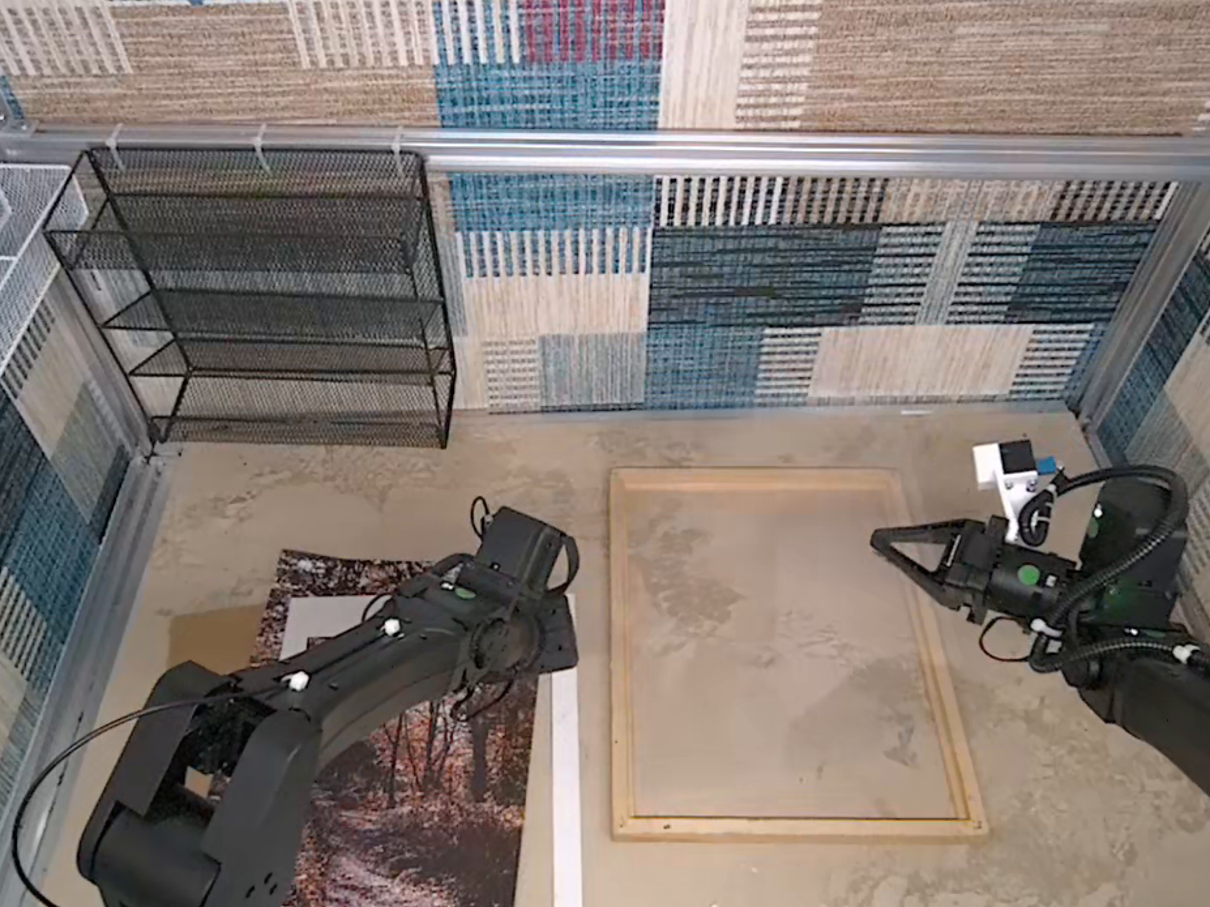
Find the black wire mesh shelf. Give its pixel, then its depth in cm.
(253, 296), 112.7 cm
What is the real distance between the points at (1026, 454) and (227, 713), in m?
0.642
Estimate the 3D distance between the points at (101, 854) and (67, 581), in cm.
70.0
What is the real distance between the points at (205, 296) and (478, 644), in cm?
64.9
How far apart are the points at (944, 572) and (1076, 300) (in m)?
0.556
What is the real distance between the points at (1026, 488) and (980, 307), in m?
0.429
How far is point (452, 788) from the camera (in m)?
0.925
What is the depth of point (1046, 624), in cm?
72.2
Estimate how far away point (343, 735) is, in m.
0.570
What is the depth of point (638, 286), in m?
1.141
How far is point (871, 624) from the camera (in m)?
1.039
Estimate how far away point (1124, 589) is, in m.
0.706
